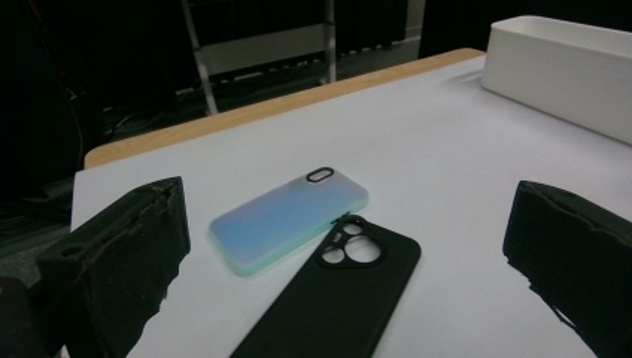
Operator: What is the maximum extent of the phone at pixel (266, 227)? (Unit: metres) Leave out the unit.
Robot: 0.144
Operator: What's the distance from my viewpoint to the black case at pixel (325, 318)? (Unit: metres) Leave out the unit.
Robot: 0.221
